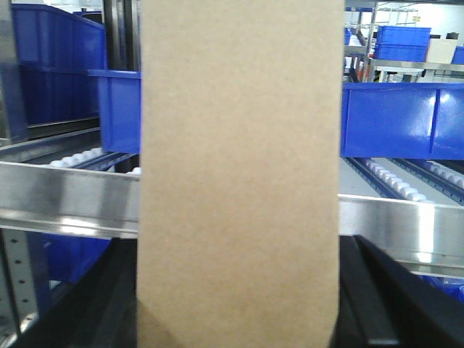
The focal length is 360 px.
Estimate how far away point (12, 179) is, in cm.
49.7
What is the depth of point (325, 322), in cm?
8.3
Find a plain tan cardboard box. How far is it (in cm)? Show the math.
Pixel: (239, 166)
Edge pixels: (142, 172), (338, 175)
Size in the image = √((338 - 142)² + (175 - 172)²) = 196 px
Physical size ≈ 4.4 cm
Distance = focal length × physical size / size in the image = 360 × 4.4 / 196 = 8.1 cm
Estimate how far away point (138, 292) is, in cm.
8.1
